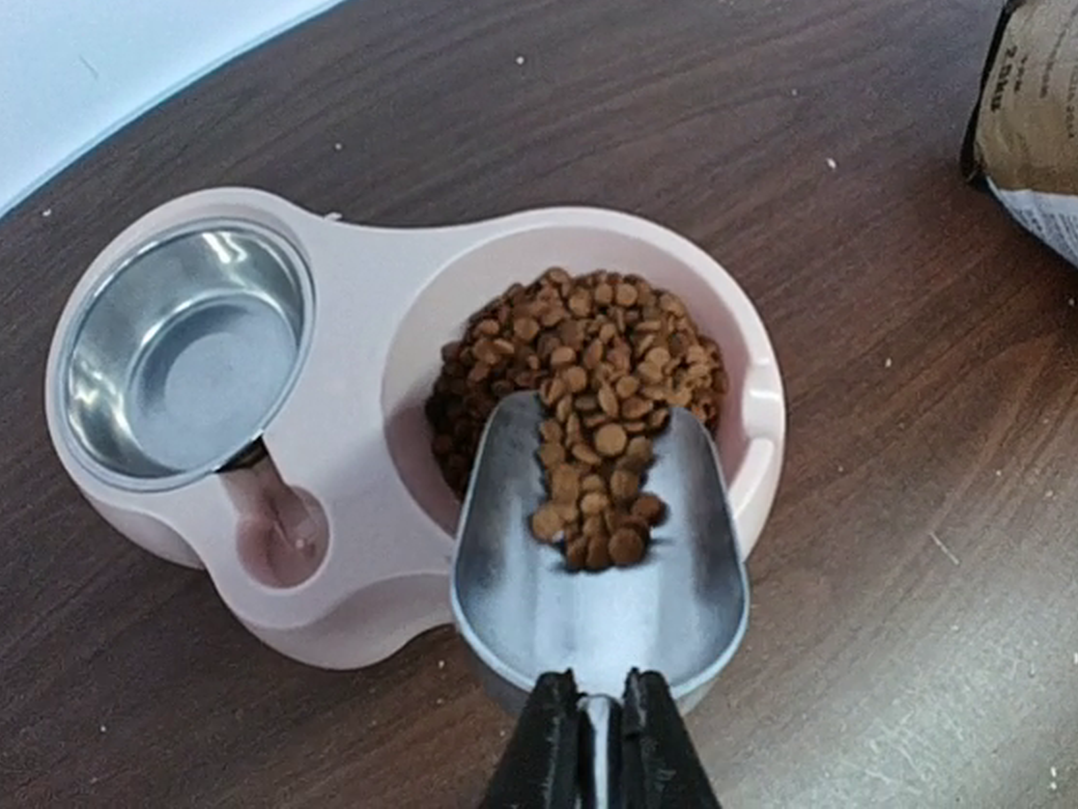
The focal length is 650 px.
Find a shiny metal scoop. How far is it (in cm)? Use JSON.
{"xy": [694, 585], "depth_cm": 12.2}
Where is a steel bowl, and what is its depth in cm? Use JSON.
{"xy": [182, 354], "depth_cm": 24.5}
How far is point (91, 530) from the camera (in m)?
0.227
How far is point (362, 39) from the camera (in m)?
0.348
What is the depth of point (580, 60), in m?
0.337
